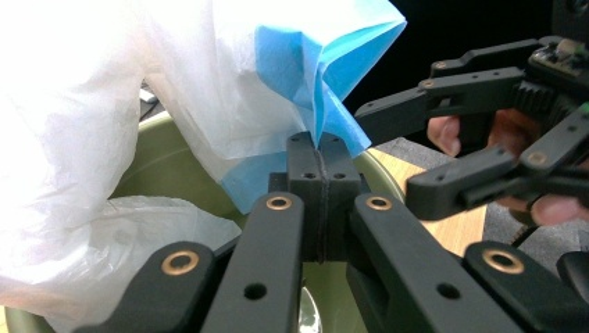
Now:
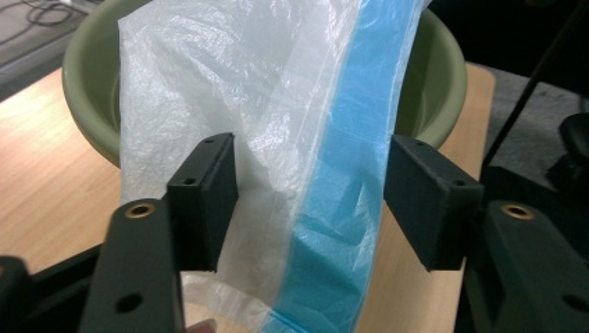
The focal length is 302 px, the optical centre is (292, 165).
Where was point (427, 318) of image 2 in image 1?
out of view
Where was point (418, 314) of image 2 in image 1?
out of view
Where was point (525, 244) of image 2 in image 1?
on the gripper
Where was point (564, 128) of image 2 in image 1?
[561, 266]
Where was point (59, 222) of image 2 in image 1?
out of view
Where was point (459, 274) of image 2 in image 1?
out of view
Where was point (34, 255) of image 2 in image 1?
out of view
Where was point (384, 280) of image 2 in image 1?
out of view
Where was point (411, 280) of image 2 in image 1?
out of view
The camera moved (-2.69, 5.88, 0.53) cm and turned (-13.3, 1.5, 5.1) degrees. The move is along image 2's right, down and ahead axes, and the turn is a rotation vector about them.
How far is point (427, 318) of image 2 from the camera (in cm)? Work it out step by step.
Match in image 1: out of view, so can't triangulate
Depth by eye ≈ 26.6 cm
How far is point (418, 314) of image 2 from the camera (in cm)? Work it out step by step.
Match in image 1: out of view, so can't triangulate
Depth by eye ≈ 26.8 cm
